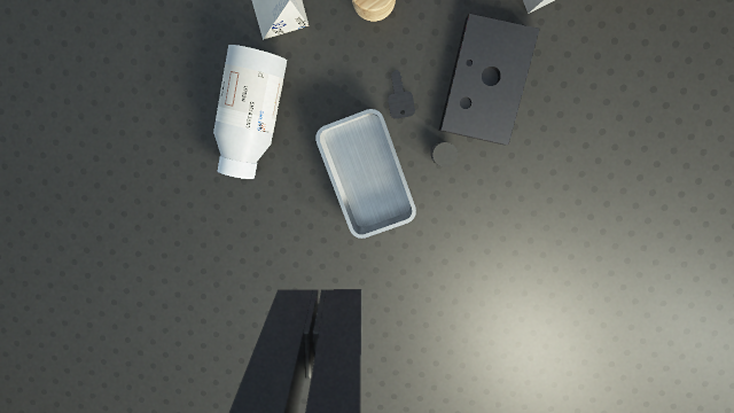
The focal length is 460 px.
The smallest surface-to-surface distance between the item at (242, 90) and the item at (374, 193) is 1.4 inches.
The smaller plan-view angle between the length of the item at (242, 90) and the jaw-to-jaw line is 77°.
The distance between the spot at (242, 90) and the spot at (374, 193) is 5.4 inches.
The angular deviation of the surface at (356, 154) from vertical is 90°.
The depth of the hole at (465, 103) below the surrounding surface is 0.2 inches.
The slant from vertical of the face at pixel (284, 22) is 0°.
